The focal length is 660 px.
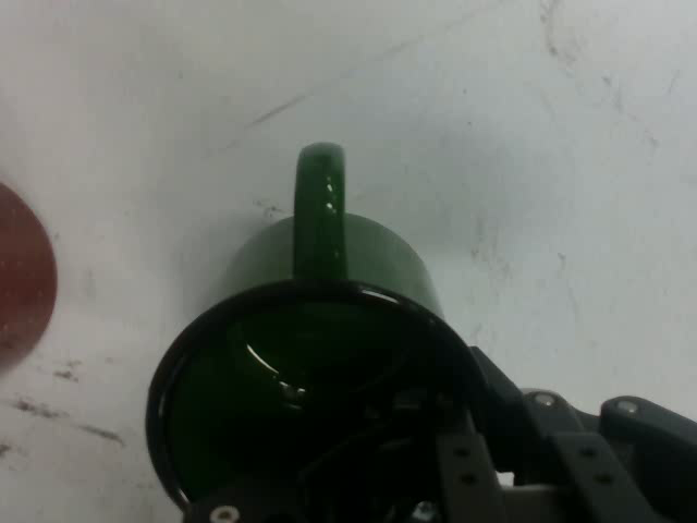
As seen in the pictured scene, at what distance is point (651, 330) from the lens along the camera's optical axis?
10.82 inches

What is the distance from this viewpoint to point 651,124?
0.874 ft

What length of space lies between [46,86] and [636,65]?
0.785ft

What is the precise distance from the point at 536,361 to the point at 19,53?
249 mm

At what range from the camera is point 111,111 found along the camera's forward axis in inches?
10.80

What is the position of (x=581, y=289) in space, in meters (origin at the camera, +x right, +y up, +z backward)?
(0.096, -0.012, -0.274)

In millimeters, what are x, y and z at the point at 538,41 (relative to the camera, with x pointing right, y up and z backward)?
(75, 87, -265)

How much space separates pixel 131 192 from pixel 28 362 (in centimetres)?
8.7

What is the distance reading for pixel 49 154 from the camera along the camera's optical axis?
0.910ft

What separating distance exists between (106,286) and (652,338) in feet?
0.755

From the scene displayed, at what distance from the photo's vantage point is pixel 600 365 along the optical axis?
0.277 meters

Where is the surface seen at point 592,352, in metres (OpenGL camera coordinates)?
(0.102, -0.038, -0.277)

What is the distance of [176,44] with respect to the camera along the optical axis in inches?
10.64

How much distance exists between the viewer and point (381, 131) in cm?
27.1

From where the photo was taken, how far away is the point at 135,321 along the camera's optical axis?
28.3 centimetres

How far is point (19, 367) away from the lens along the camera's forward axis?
0.287 m

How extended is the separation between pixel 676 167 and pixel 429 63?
10.8 centimetres

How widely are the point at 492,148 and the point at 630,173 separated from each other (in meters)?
0.056
